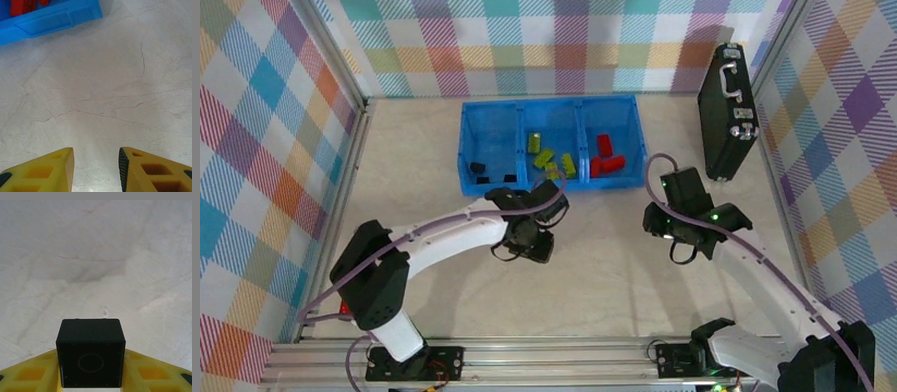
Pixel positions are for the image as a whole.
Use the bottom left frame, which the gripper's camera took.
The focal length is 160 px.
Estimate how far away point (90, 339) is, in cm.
7.6
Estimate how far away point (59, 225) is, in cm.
13.4
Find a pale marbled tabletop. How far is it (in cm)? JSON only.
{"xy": [92, 261], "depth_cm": 14.4}
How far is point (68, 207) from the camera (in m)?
0.131
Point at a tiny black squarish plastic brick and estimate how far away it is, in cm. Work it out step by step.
Position in the image: (91, 358)
Endpoints: (58, 353), (124, 352)
Apparent size = sqrt((124 - 58)**2 + (353 - 352)**2) = 66 px
Real size ~ 3.2 cm
Depth = focal length * real size / apparent size = 160 * 3.2 / 66 = 7.8 cm
